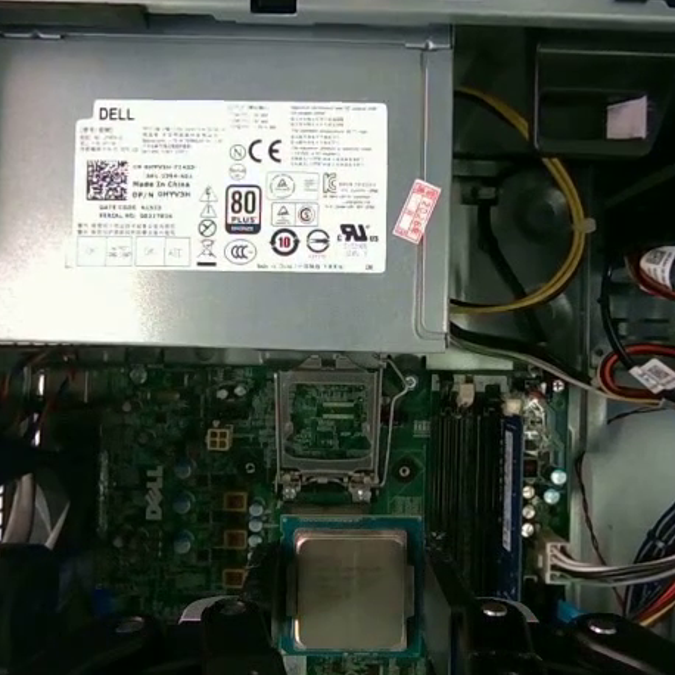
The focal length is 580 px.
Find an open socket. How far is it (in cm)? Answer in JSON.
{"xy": [326, 420], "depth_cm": 28.5}
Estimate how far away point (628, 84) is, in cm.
14.8
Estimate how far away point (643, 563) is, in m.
0.233
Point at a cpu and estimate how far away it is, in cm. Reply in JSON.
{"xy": [351, 587], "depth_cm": 15.3}
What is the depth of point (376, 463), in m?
0.282
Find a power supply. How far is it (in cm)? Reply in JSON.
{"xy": [187, 198], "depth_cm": 14.4}
